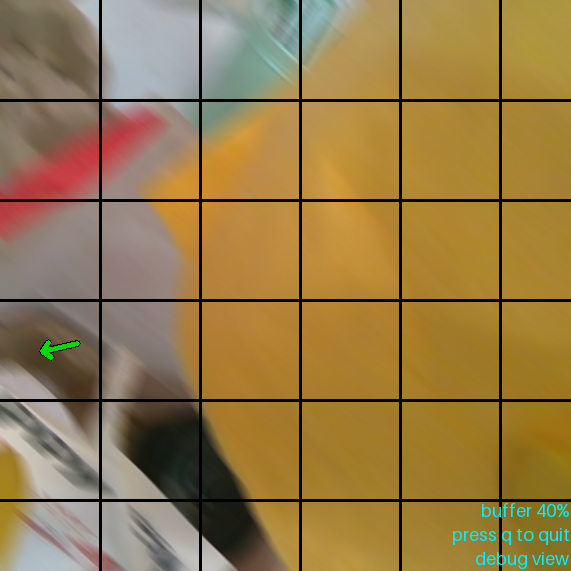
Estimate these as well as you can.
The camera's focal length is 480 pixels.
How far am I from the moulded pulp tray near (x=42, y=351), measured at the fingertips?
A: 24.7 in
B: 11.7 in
B: 11.7 in
